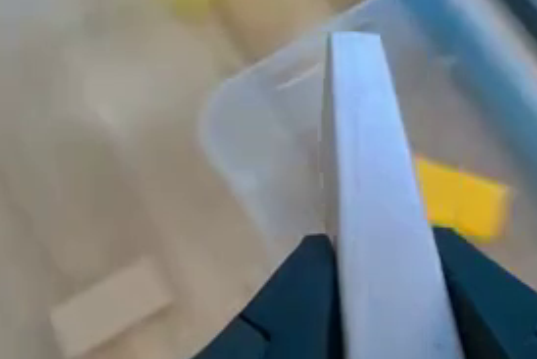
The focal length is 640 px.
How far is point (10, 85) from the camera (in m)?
0.387
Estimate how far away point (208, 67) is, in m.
0.381
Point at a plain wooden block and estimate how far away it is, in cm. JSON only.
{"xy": [130, 295], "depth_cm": 33.3}
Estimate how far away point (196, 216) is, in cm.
35.7
